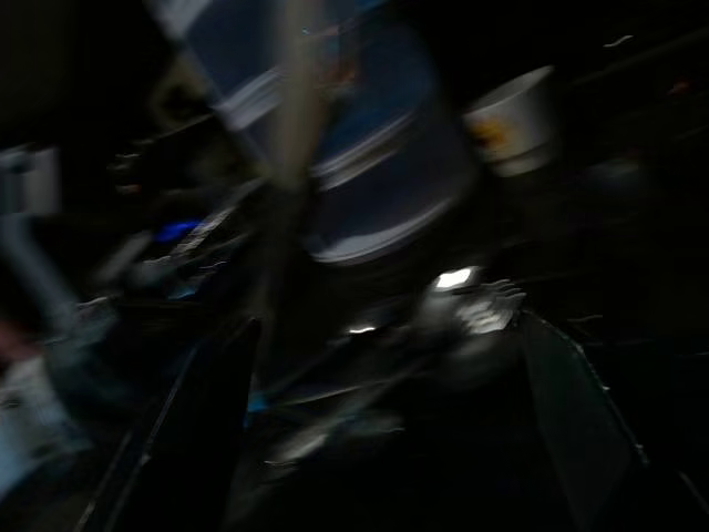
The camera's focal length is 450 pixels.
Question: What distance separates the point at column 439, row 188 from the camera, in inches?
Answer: 19.1in.

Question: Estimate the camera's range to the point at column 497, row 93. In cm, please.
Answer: 48.2cm.

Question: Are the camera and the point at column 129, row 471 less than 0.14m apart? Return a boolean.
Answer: True

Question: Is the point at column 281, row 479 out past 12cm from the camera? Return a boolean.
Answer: True

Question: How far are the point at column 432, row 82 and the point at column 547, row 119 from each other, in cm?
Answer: 13.6cm.

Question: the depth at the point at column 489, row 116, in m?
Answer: 0.443m.

